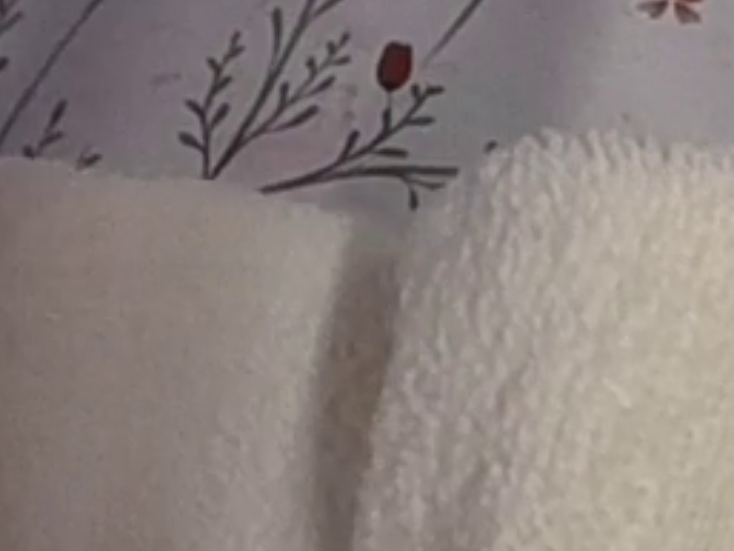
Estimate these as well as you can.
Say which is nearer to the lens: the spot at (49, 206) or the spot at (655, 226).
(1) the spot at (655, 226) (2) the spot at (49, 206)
1
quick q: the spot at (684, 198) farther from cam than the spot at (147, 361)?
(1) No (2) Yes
1
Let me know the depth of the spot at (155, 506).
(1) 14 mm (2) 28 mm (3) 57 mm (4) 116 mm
4
